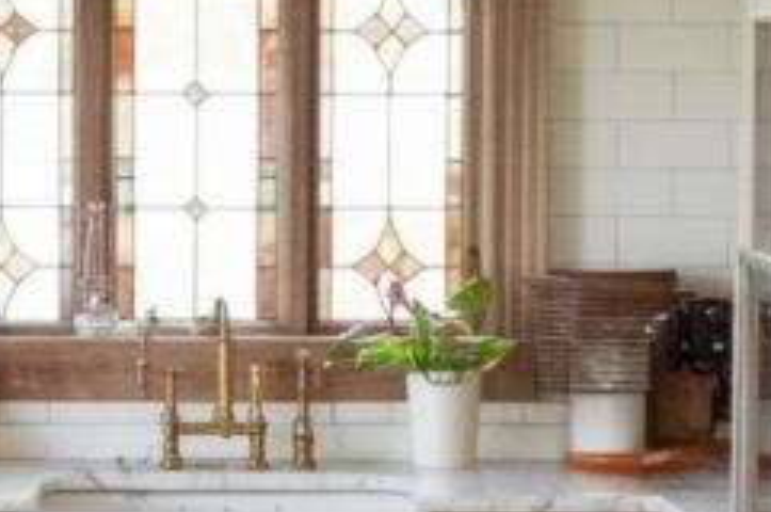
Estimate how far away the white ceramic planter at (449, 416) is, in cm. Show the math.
Opposite edges: (444, 374), (444, 473)
Real size ≈ 24.1 cm
Size in the image = 473 − 374 = 99 px
Focal length ≈ 2860 px
Depth = focal length × real size / size in the image = 2860 × 24.1 / 99 = 696.2 cm
